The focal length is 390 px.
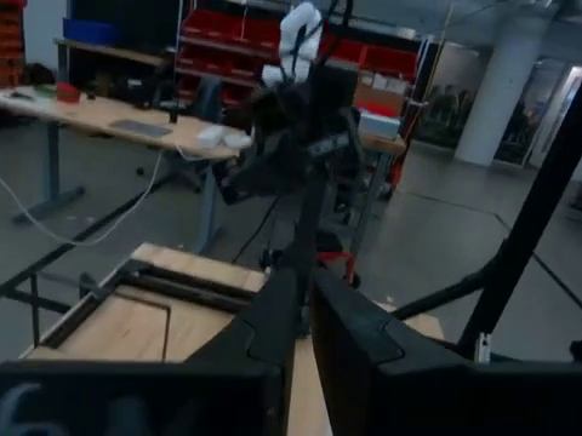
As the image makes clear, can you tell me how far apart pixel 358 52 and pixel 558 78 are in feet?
9.584

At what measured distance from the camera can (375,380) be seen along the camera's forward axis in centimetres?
6.3

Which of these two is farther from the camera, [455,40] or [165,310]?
[455,40]

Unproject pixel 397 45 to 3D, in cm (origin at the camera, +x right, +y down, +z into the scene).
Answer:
(95.1, -155.5, 358.1)

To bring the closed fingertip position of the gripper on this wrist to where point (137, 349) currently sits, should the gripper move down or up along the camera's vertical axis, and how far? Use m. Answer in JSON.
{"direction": "down", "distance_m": 0.204}

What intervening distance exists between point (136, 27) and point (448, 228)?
338.4cm

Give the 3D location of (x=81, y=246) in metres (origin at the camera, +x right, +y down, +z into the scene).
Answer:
(-1.198, 0.164, 2.183)

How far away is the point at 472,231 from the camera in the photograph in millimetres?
3726

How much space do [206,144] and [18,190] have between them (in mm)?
1523

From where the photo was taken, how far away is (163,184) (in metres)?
3.211

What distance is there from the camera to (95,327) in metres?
0.674

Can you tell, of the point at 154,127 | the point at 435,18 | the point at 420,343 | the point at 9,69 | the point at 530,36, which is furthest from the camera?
the point at 530,36

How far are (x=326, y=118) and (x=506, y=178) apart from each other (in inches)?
227.98

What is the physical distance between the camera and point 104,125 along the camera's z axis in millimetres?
1943

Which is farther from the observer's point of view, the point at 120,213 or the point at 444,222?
the point at 444,222

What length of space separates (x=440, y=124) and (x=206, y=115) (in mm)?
3548

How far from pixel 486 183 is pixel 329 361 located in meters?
5.738

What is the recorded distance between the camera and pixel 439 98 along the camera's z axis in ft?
16.524

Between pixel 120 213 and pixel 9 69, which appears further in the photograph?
pixel 9 69

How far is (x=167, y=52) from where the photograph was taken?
134.97 inches

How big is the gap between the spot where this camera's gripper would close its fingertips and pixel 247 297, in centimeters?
75.6

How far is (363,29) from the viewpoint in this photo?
3.539 m

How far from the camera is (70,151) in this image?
10.992 ft

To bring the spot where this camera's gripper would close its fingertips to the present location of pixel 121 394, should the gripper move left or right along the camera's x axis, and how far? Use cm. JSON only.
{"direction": "left", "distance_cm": 2.0}

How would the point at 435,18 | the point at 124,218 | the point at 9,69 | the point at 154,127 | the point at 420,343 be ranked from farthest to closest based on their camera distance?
the point at 435,18 → the point at 9,69 → the point at 124,218 → the point at 154,127 → the point at 420,343

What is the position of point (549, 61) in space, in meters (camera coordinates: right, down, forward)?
(3.063, -1.861, 4.773)

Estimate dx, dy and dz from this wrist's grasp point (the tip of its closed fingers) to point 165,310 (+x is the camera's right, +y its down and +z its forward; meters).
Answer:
(-0.252, 0.162, 0.647)
